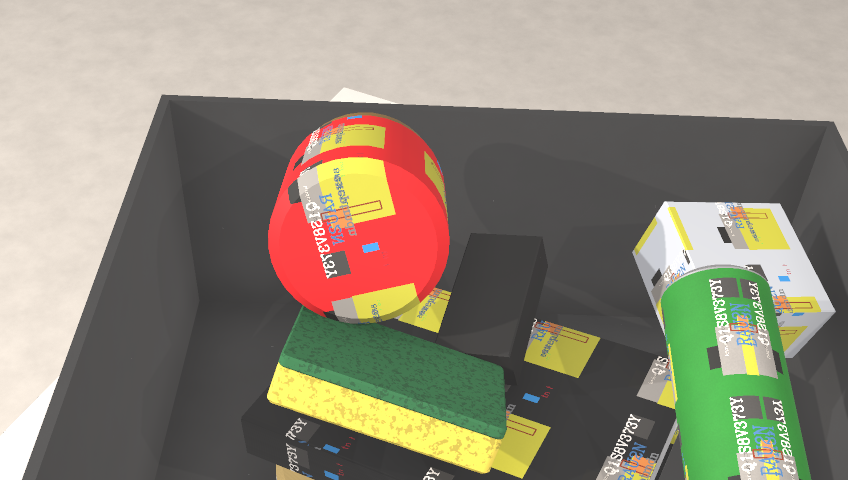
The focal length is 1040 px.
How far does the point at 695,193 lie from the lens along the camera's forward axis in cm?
65.3

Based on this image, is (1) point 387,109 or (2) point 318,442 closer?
(2) point 318,442

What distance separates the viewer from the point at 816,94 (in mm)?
2362

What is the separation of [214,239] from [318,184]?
21.6cm

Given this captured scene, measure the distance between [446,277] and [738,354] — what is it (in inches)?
10.62

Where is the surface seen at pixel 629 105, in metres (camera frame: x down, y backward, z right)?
(-0.297, -2.301, 0.454)

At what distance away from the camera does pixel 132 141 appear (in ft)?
7.01

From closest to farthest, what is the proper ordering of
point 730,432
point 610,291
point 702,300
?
point 730,432, point 702,300, point 610,291

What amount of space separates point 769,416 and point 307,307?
0.22 meters

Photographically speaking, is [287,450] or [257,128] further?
[257,128]

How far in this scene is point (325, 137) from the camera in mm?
532

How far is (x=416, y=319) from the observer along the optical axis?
1.996ft

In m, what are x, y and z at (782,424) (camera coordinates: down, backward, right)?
(0.080, -0.450, 0.155)

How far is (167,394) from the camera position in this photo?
2.091 ft

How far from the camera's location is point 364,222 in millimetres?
498

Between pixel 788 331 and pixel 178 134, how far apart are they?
0.37 m

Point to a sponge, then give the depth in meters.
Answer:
(393,389), 0.476 meters

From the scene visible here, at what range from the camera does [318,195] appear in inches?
19.37
